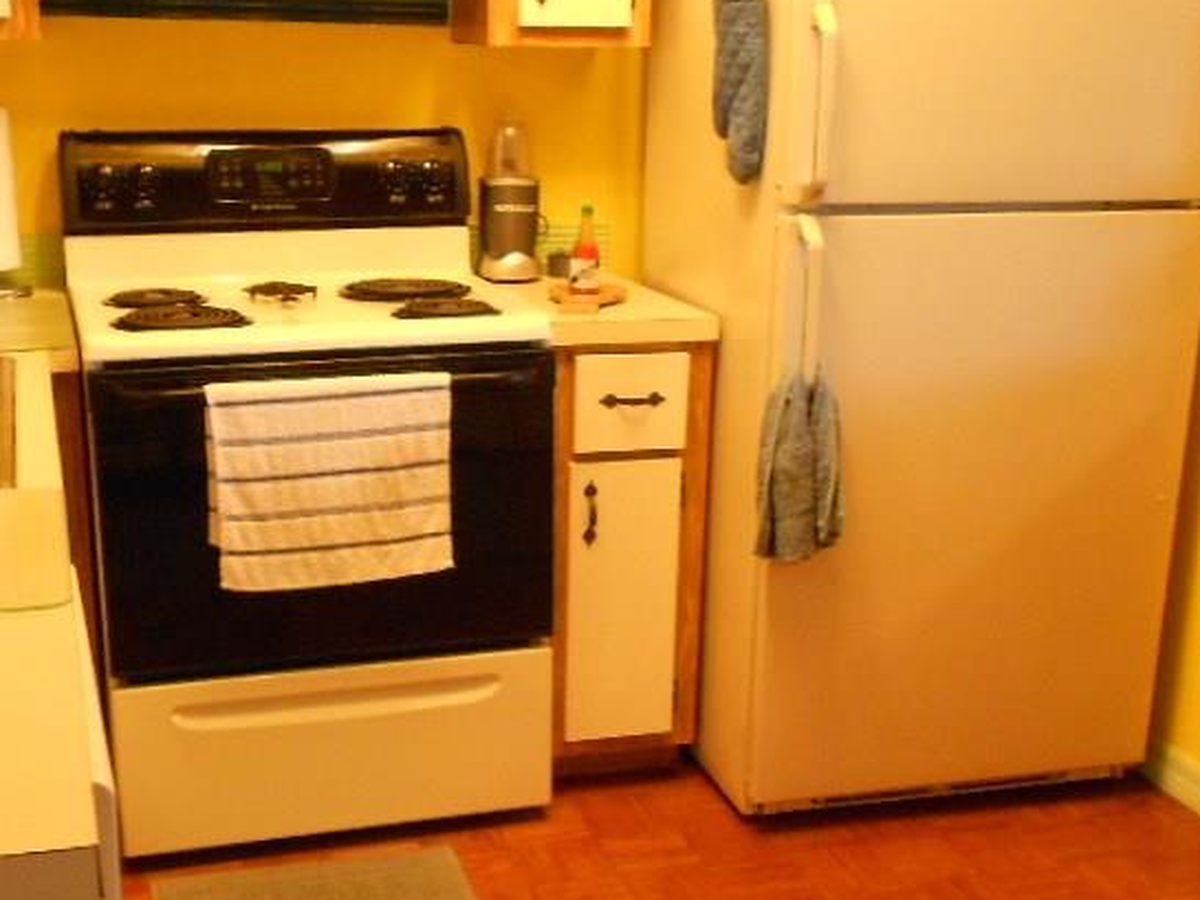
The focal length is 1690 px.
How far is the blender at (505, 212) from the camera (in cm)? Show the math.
Opposite edges: (512, 124), (507, 283)
Physical size ≈ 31.8 cm
Apparent size = sqrt((512 - 507)^2 + (283 - 124)^2) = 159 px
Distance = focal length * physical size / apparent size = 1690 * 31.8 / 159 = 338.0 cm
